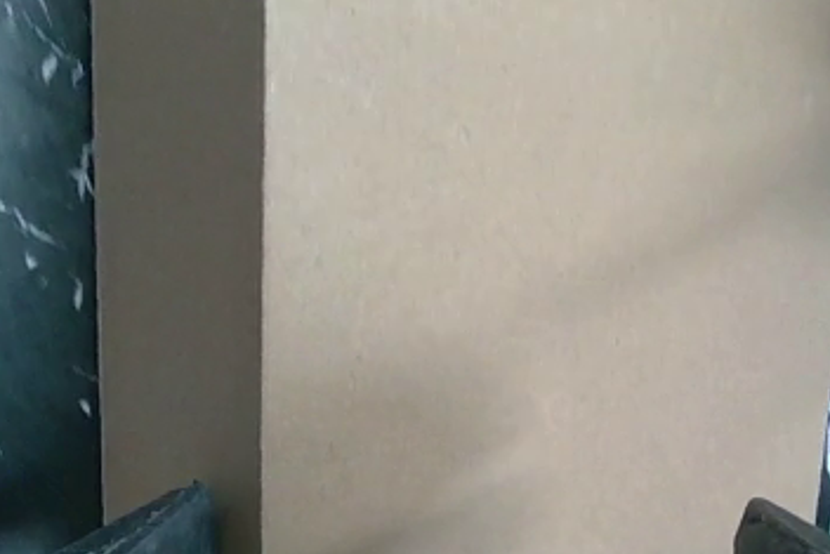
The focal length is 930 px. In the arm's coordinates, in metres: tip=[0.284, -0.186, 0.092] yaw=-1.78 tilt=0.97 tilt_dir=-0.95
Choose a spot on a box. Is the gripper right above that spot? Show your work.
Box: at (479, 116)
Spot straight below the gripper: (403, 494)
Offset right in the image ≈ 0.016 m
Offset up in the image ≈ 0.064 m
Image right, in the arm's axes = (cos(yaw), sin(yaw)) = (cos(-1.78), sin(-1.78)) = (-0.208, -0.978)
Image up, in the arm's axes = (-sin(yaw), cos(yaw)) = (0.978, -0.208)
Move = offset right × image right + offset up × image up = 0.016 × (-0.208, -0.978) + 0.064 × (0.978, -0.208) = (0.059, -0.029) m
New position = tip + move = (0.284, -0.186) + (0.059, -0.029) = (0.343, -0.215) m
Length of the move = √(0.059² + (-0.029)²) = 0.066 m
Lined up (within 0.02 m)? 0.066 ≥ 0.02, so no
